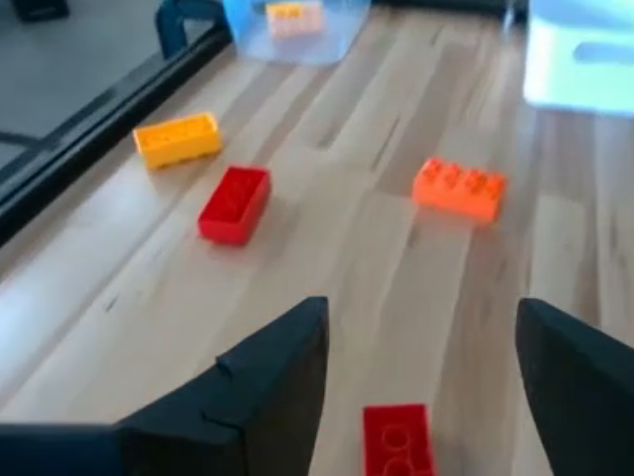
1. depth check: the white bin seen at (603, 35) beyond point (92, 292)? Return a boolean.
true
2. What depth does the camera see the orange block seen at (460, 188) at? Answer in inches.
14.9 inches
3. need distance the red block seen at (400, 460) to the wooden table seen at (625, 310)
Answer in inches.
7.0 inches
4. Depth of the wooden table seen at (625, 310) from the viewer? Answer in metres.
0.310 metres
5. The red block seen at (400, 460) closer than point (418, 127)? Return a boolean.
true
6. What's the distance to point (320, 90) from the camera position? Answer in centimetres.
53.7 centimetres
